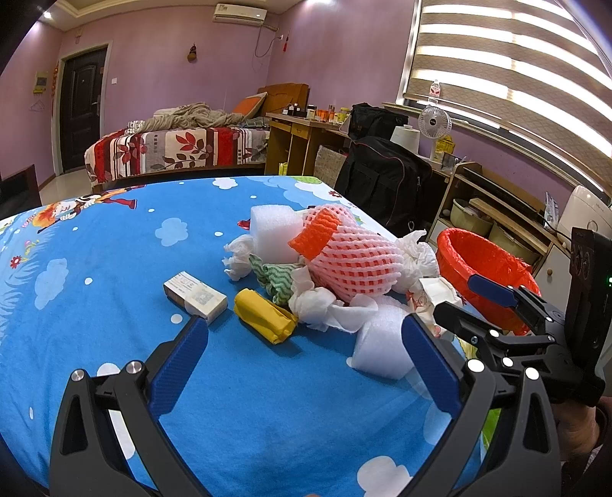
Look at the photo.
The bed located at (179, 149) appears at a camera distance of 180.7 centimeters.
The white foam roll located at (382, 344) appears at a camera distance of 17.7 centimeters.
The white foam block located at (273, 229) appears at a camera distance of 25.3 centimeters.
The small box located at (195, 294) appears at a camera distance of 21.2 centimeters.
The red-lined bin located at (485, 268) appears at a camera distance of 44.5 centimeters.
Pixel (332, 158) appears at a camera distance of 140.9 centimeters.
